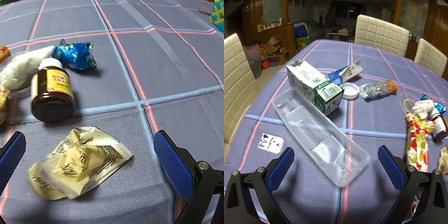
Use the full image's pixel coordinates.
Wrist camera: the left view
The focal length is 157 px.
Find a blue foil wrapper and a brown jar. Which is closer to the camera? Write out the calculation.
Blue foil wrapper: at (77, 54), depth ≈ 18.8 cm
Brown jar: at (51, 92), depth ≈ 13.6 cm
Compare the depths: 13.6 < 18.8
Closer to the camera: brown jar
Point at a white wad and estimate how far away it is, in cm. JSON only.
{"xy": [24, 69], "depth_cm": 17.4}
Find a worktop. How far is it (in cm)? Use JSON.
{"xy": [178, 54], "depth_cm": 23.3}
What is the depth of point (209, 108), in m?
0.160
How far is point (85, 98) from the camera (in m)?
0.184
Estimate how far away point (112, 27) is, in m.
0.294
